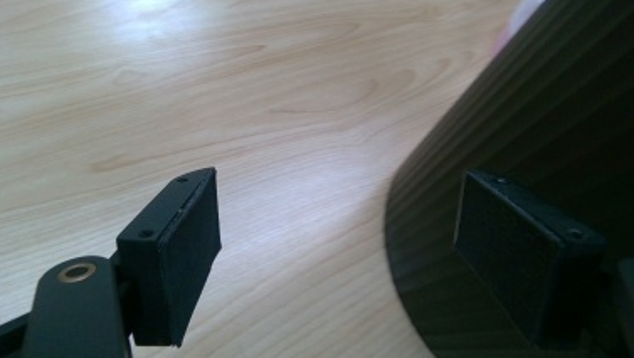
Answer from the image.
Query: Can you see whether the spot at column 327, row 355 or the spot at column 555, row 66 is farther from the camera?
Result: The spot at column 327, row 355
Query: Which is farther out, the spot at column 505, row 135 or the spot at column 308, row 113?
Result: The spot at column 308, row 113
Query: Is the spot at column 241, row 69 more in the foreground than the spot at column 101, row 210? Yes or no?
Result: No
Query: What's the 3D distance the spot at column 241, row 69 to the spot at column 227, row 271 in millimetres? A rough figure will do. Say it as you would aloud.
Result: One hundred forty-six millimetres
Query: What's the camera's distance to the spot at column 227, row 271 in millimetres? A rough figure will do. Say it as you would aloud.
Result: One hundred ninety-eight millimetres
